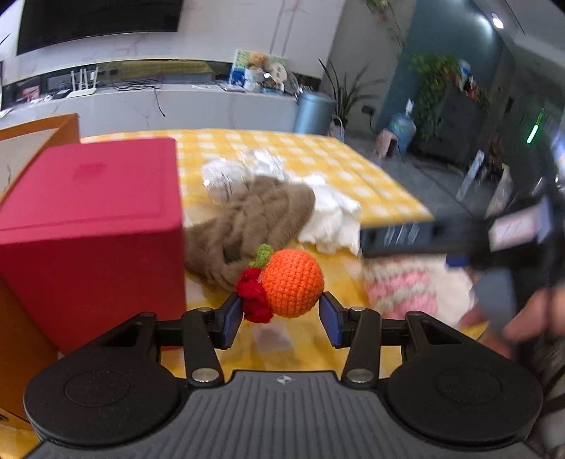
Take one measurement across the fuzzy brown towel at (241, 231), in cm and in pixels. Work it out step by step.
Real size: about 11.2 cm
Edges: (195, 272), (297, 184)
Size in the image = sqrt((297 - 195)^2 + (272 - 184)^2) = 135 px
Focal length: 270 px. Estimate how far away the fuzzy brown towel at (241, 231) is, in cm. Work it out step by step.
Distance from the camera = focal length * real size / size in the image = 270 * 11.2 / 135 = 22.4 cm
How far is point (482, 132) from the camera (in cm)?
255.2
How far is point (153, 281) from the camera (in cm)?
12.0
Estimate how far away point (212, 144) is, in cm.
44.6
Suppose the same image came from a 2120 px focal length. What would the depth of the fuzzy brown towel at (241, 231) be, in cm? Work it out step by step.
Distance from the camera = focal length * real size / size in the image = 2120 * 11.2 / 135 = 175.9 cm
